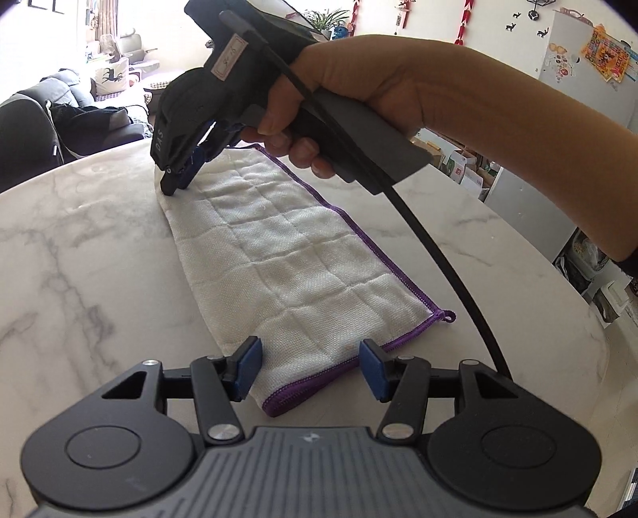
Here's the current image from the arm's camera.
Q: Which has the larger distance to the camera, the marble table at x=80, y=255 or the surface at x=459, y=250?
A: The surface at x=459, y=250 is more distant.
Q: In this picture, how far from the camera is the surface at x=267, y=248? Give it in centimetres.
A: It's about 21.1 centimetres away.
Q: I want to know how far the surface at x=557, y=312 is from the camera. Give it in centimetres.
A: It's about 23.0 centimetres away.
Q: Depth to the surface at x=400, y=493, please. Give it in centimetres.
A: I'd estimate 3.9 centimetres.
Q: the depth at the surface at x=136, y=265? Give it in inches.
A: Roughly 7.9 inches from the viewpoint.
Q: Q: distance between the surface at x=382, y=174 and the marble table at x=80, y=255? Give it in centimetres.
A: Just about 24.6 centimetres.
